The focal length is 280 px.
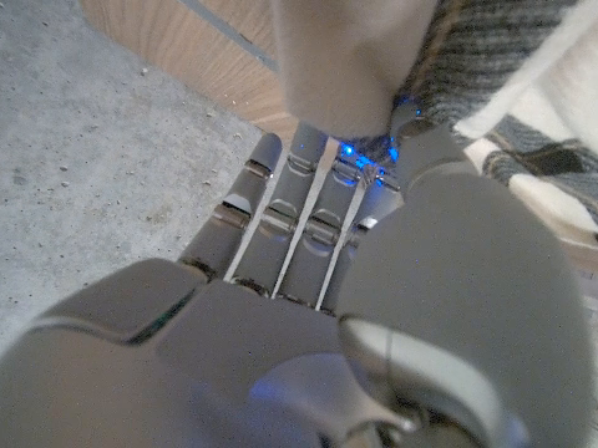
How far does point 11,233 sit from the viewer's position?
1.190 feet

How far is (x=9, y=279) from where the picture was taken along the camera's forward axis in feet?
1.213

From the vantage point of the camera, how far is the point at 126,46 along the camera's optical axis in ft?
1.207

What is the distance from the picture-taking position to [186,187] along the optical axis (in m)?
0.442

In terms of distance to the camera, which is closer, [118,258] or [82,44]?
[82,44]

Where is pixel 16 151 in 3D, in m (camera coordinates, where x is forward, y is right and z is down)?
(0.351, -0.329, -0.078)

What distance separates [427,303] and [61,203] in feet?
1.532

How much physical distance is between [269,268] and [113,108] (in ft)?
1.279

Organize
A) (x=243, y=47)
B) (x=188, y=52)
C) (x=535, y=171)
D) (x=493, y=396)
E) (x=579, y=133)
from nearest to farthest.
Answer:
1. (x=493, y=396)
2. (x=579, y=133)
3. (x=535, y=171)
4. (x=243, y=47)
5. (x=188, y=52)

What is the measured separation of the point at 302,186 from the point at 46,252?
1.373 feet

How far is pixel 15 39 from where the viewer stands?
0.334 m

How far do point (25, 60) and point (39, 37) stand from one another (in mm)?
28

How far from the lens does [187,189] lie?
0.443 meters

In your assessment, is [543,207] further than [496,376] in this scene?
Yes

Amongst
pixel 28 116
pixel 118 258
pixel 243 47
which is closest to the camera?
pixel 243 47

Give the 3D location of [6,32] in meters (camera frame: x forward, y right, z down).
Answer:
(0.330, -0.315, -0.191)

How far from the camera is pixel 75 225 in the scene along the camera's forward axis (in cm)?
38.9

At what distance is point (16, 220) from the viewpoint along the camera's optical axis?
1.189ft

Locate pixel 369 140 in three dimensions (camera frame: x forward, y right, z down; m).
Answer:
(0.114, 0.030, -0.032)

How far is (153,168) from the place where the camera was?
1.369 feet

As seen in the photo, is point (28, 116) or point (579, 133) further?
point (28, 116)

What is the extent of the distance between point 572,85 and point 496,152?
89mm
